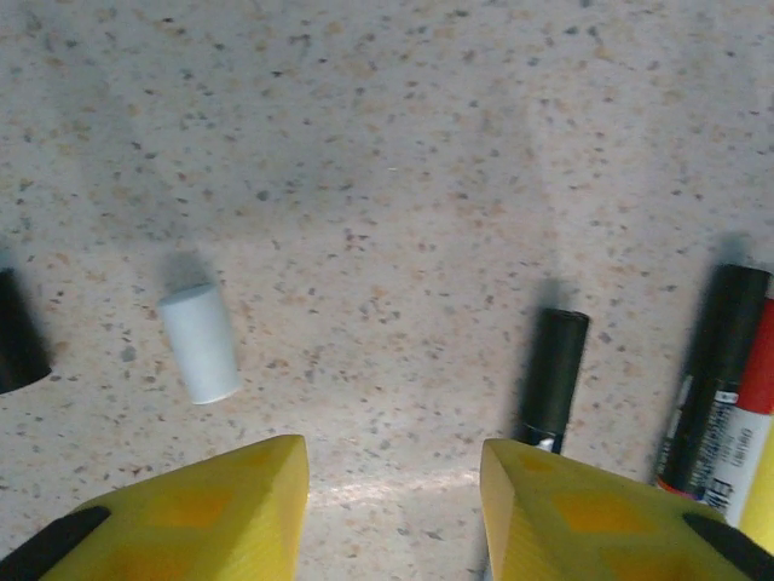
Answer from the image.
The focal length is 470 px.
Q: If a strip of tape covers one side edge of the picture far enough to hide the white cap at pixel (201, 344) but not the black pen at pixel (714, 375), which edge is it on: left or right?
A: Left
Q: If someone behind the camera can't find the white cap at pixel (201, 344), should I say check to the left or right of the lone pen at pixel (552, 378)?
A: Left
Q: To get the lone pen at pixel (552, 378) more centred, should the arm rotate the camera a bit right?
A: Yes
Q: Which way should a virtual pan shift the view, left or right, so that the black cap at pixel (17, 334) drifts toward the centre?
A: Left
Q: Suppose another picture is butted against this photo's right edge. Is the black cap at pixel (17, 334) nearer that shared border than the opposite edge?
A: No
